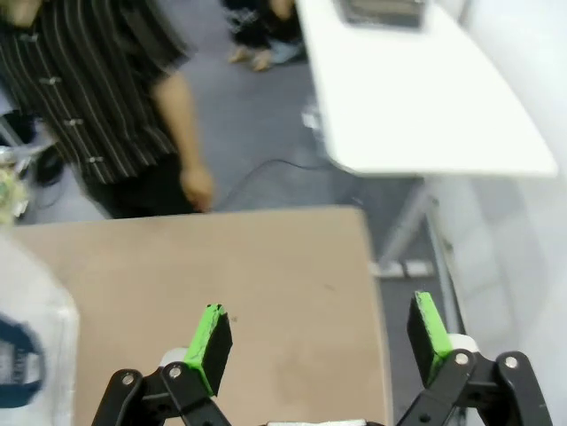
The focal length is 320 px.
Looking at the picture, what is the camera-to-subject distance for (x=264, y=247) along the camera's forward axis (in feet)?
1.724

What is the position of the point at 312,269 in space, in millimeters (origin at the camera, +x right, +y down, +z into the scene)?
(45, 79, 507)

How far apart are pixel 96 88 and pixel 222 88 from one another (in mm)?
1581

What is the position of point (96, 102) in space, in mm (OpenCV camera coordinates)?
(-373, -232, 528)

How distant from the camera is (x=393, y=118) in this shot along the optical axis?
0.644 meters

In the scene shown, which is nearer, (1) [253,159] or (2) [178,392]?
(2) [178,392]

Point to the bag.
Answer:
[22,341]

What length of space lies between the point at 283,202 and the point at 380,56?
2.968 ft

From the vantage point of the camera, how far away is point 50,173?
178.7 cm

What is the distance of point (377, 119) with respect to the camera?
64.2cm

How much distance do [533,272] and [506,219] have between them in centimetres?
19.9

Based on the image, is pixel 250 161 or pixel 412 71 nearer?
pixel 412 71

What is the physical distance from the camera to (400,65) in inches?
29.09

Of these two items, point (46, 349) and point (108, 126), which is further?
point (108, 126)

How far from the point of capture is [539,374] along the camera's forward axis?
2.072 ft

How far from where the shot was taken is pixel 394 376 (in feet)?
3.692

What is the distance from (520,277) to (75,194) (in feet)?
7.324

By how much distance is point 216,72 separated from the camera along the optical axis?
205.3cm
